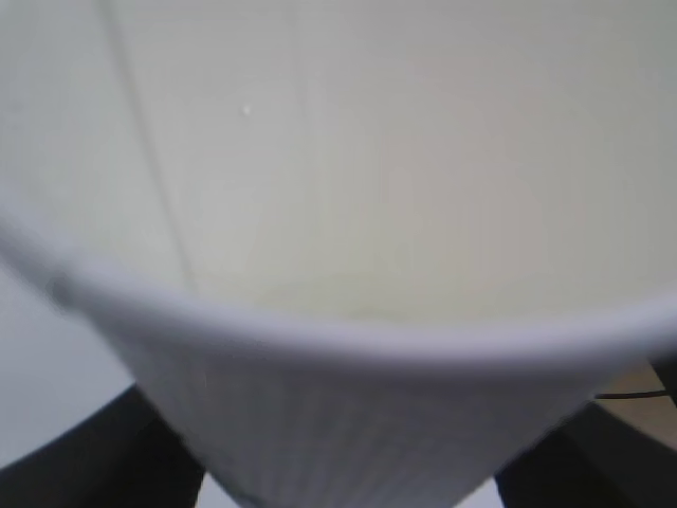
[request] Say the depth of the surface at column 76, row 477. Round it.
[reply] approximately 7 cm
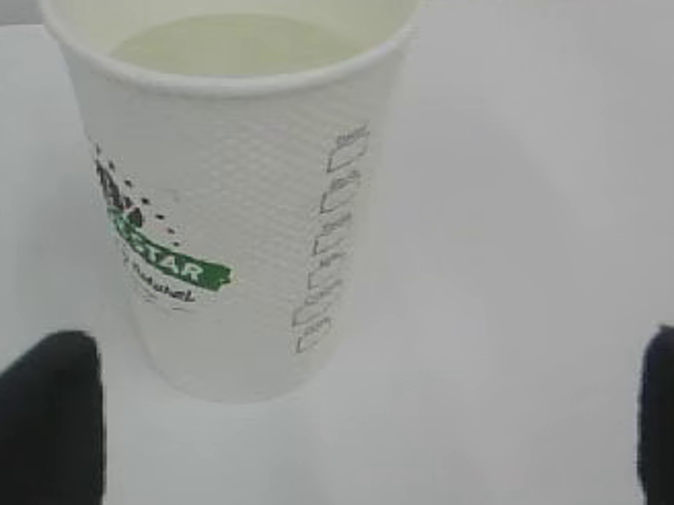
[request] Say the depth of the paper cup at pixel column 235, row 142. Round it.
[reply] approximately 21 cm
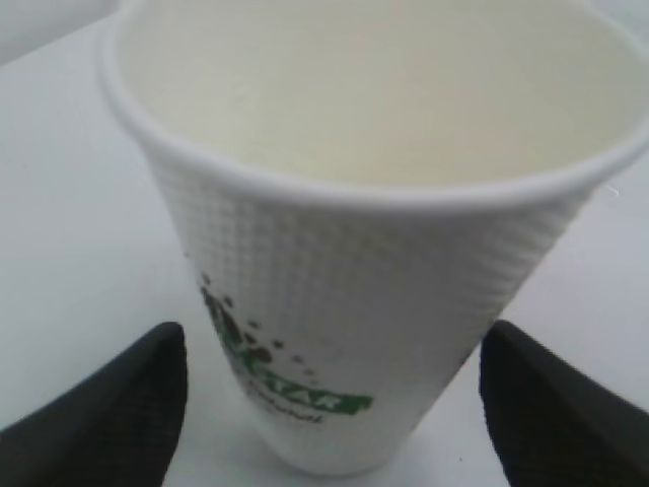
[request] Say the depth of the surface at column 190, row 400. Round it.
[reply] approximately 16 cm
